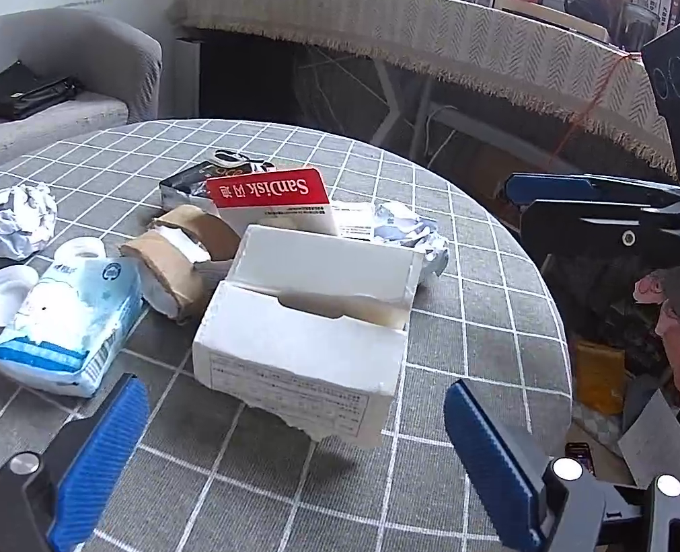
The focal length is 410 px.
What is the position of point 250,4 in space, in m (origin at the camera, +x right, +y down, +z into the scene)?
(-0.264, -0.876, 1.102)

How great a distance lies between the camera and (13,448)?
11.6 cm

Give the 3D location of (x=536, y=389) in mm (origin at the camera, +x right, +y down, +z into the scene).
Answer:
(102, 58, 190)

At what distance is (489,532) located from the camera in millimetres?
129

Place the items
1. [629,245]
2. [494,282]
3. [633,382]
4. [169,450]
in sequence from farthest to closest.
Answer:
[633,382] > [494,282] > [169,450] > [629,245]

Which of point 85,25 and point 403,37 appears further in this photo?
point 85,25

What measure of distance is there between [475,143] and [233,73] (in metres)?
0.976

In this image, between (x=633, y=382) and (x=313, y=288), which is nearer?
(x=313, y=288)

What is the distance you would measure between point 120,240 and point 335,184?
174 millimetres

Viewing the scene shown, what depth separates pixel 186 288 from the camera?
0.567ft

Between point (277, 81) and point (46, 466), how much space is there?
5.894 ft

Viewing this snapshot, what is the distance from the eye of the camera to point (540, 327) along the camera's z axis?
228mm

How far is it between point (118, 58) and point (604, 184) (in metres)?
1.201

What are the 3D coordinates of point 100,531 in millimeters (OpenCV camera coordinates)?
(-79, 90, 104)

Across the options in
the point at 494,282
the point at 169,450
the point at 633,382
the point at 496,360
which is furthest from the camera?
the point at 633,382

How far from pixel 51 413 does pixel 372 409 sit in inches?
5.14

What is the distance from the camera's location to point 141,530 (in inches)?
4.33

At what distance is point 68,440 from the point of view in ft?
0.238

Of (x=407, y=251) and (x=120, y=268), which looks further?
(x=120, y=268)

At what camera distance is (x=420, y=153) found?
123.4 centimetres

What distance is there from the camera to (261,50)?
58.39 inches

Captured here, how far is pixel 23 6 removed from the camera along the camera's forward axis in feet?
2.952

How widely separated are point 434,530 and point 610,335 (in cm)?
104.9
